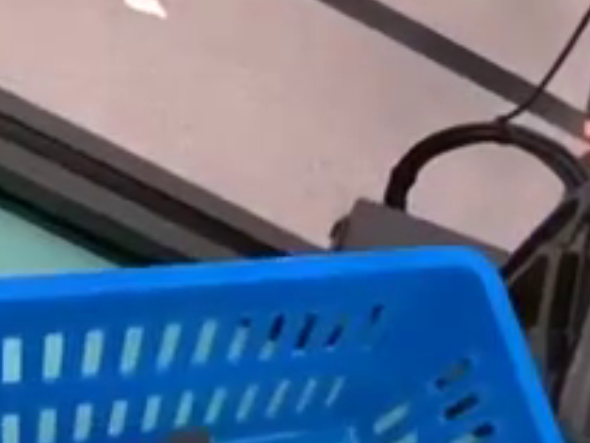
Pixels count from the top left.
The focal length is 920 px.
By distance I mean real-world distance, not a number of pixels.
distance pixel 385,55 to pixel 537,314: 138.4 centimeters
nearer the camera, pixel 537,314 or pixel 131,328: pixel 131,328
pixel 470,128 depth (from camera): 113.7 centimeters
pixel 574,376 observed depth: 21.2 centimeters
depth of pixel 190,328: 16.9 centimeters
farther from camera (pixel 385,55 vs pixel 376,244): pixel 385,55
